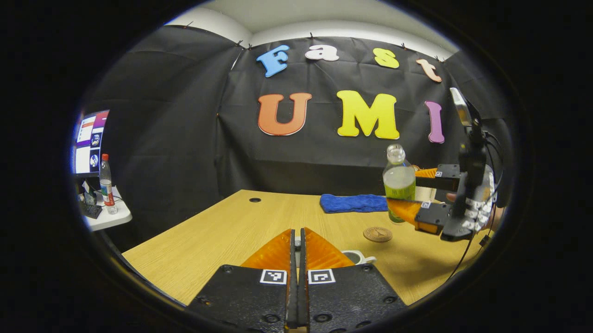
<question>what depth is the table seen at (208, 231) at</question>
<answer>About 31 cm.</answer>
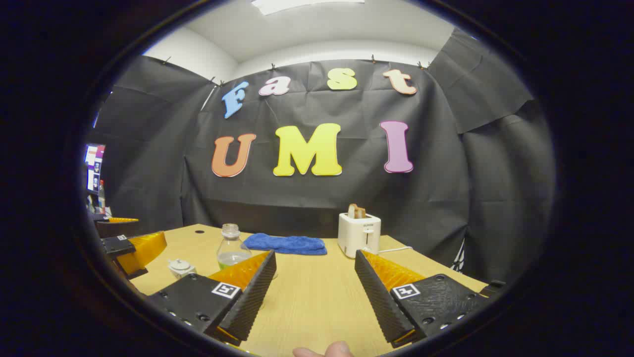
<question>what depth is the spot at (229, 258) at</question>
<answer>About 19 cm.</answer>
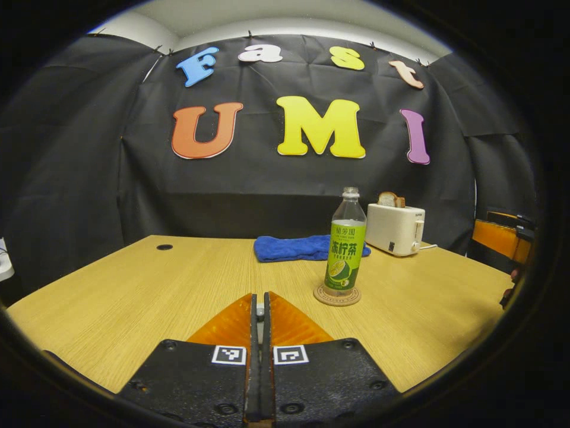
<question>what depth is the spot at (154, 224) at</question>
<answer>About 67 cm.</answer>
